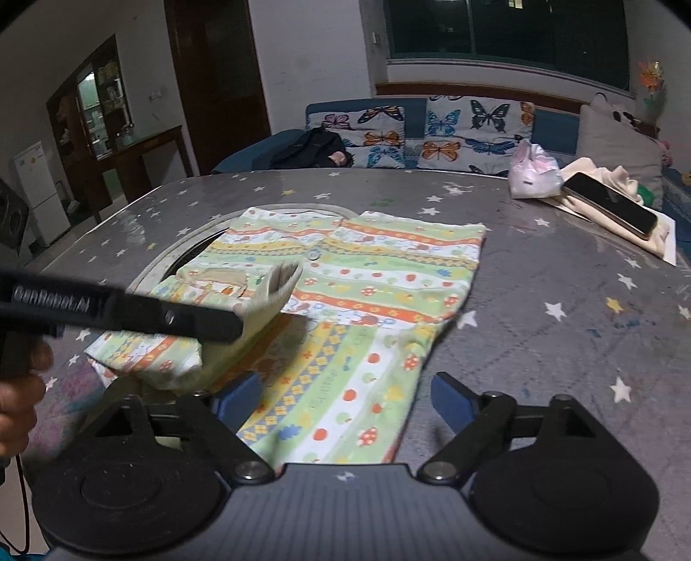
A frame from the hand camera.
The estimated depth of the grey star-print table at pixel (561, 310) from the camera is 24 cm.
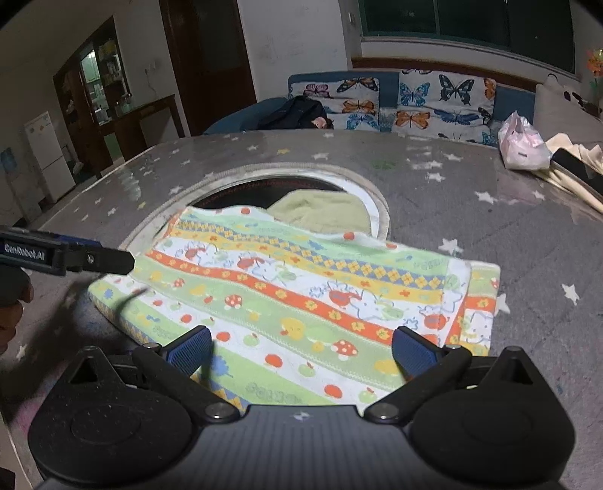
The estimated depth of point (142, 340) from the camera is 17 cm.
